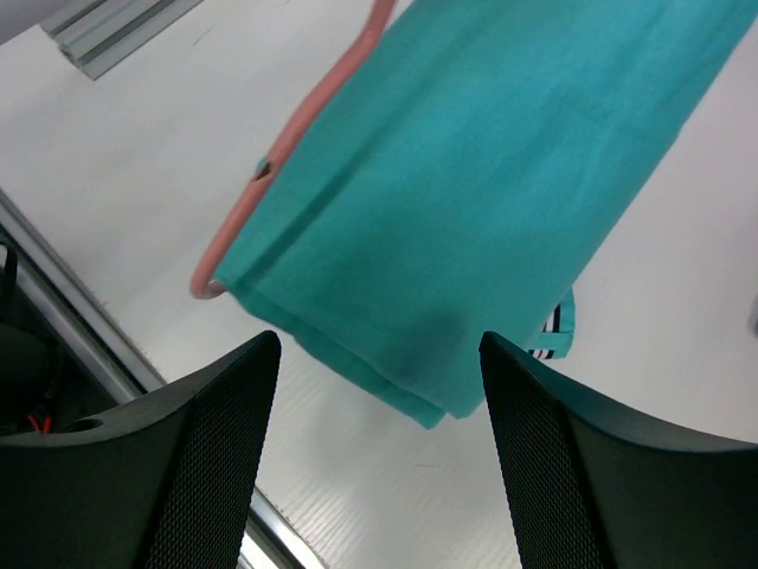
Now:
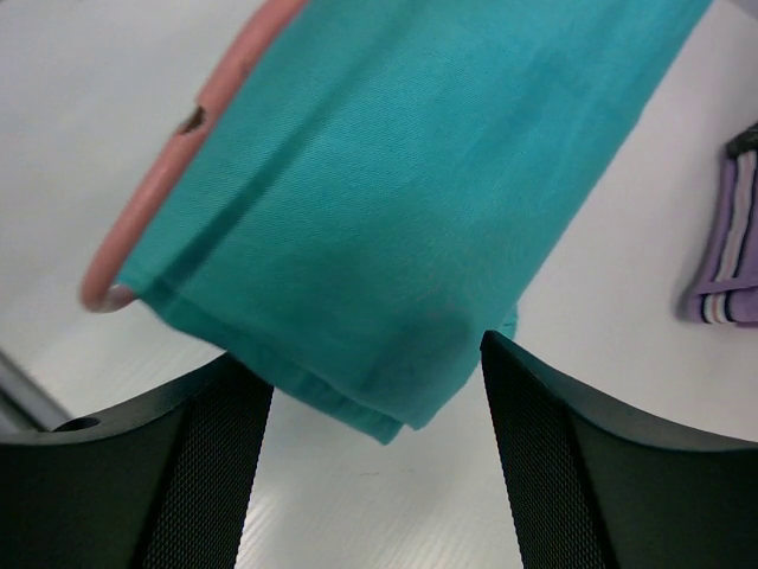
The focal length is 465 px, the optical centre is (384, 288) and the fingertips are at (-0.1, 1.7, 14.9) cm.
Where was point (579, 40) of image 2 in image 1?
[596, 75]
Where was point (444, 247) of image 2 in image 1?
[468, 259]
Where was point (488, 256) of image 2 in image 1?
[511, 267]
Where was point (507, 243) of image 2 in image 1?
[532, 253]
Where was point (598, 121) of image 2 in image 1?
[623, 142]
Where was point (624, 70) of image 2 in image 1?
[647, 96]
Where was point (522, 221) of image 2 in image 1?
[547, 233]
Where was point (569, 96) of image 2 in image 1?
[589, 123]
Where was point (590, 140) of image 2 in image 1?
[615, 160]
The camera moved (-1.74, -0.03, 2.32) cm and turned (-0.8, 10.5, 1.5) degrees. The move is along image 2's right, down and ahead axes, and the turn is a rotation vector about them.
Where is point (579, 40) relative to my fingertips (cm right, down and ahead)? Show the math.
Match in image 1: (596, 75)
Lens distortion: small
With the camera's turn undone = (596, 75) rotated by (0.8, -10.5, -1.5) degrees = (496, 76)
Disparity in x = 496 - 579 = -83 px
Pixels from centre = 496 - 384 = 112 px
Depth = (focal length * move right - pixels from centre * move ahead) / disparity = (465 * (-1.74) - 112 * 2.32) / (-83) = (-809.1 - 259.84) / (-83) = -1068.94 / (-83) = 12.9 cm
Right of the camera ~ 5.5 cm
Down from the camera ~ -7.0 cm
Offset = (right, down, depth) - fingertips = (5.5, -7.0, 12.9) - (-0.1, 1.7, 14.9) = (5.6, -8.7, -2.0) cm
Would the fingertips close on that exact spot? no
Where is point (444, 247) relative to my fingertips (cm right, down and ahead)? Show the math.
Match in image 1: (468, 259)
Lens distortion: small
With the camera's turn undone = (468, 259) rotated by (0.8, -10.5, -1.5) degrees = (381, 252)
Disparity in x = 381 - 444 = -63 px
Pixels from centre = 381 - 384 = -3 px
Depth = (focal length * move right - pixels from centre * move ahead) / disparity = (465 * (-1.74) - (-3) * 2.32) / (-63) = (-809.1 - (-6.96)) / (-63) = -802.14 / (-63) = 12.7 cm
Right of the camera = (x - centre x) * depth / focal length = (444 - 384) * 12.7 / 465 = 1.6 cm
Down from the camera = (y - centre y) * depth / focal length = (247 - 288) * 12.7 / 465 = -1.1 cm
Offset = (right, down, depth) - fingertips = (1.6, -1.1, 12.7) - (-0.1, 1.7, 14.9) = (1.7, -2.8, -2.2) cm
Would the fingertips close on that exact spot? no
